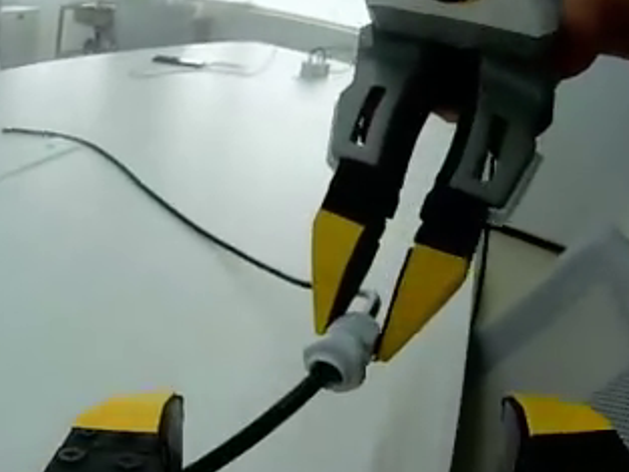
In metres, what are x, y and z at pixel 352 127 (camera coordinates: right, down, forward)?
(0.016, -0.045, 0.173)

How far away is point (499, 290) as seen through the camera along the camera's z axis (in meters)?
1.90

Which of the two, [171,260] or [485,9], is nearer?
[485,9]

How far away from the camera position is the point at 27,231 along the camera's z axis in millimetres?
372

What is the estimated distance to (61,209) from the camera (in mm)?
421

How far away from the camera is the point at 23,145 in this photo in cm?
53.0

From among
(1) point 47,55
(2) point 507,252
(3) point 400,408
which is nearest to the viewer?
(3) point 400,408

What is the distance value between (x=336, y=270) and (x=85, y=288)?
269mm

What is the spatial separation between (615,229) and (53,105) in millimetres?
908

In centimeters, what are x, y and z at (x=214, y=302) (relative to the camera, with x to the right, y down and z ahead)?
(-8.8, 5.8, 36.2)

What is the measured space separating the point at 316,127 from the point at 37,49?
3.34 metres

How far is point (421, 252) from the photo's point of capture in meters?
0.15

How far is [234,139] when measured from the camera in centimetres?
71.4

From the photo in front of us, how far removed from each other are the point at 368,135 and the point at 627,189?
2.50 metres

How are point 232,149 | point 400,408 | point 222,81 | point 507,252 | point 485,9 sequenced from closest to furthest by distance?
1. point 485,9
2. point 400,408
3. point 232,149
4. point 222,81
5. point 507,252

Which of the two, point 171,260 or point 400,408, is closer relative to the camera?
point 400,408

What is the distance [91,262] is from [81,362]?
123 mm

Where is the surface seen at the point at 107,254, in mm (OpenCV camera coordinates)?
(-202, 20, 380)

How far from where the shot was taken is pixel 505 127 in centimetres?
15.0

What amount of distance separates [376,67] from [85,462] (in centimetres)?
17.4

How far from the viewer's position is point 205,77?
1.12 m

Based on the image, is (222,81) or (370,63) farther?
(222,81)

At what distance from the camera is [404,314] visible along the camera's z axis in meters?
0.15
